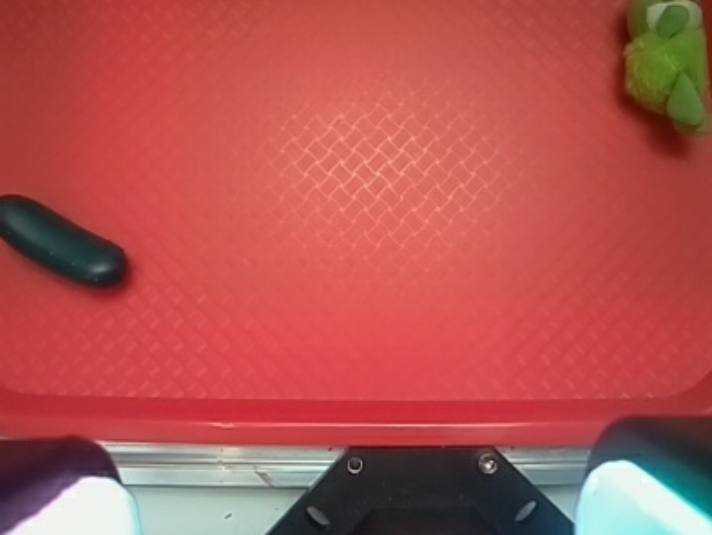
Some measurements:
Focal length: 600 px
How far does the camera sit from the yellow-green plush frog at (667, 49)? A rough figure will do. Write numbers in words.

Two hundred seventy-nine millimetres.

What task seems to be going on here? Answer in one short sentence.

A gripper seems to be getting ready to pick up or move objects on a tray.

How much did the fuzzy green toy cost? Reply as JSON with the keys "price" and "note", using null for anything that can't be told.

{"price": null, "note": "The price can't be told from the photo."}

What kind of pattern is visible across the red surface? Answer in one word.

Crosshatch

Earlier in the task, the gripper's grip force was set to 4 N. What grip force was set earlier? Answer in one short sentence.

The grip force was set to 4 N.

